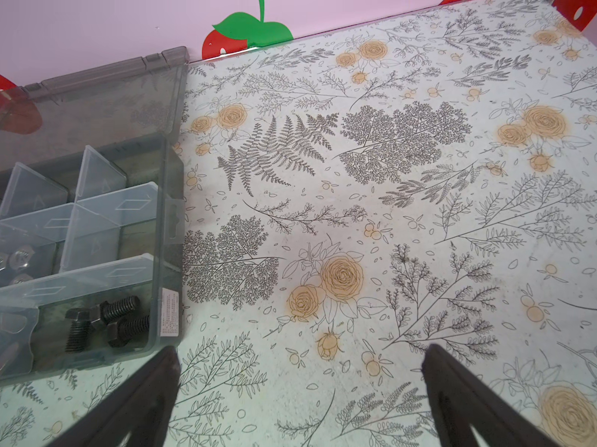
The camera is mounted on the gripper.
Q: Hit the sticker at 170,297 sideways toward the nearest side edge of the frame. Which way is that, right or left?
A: left
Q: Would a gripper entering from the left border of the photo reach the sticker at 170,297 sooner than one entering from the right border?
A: yes
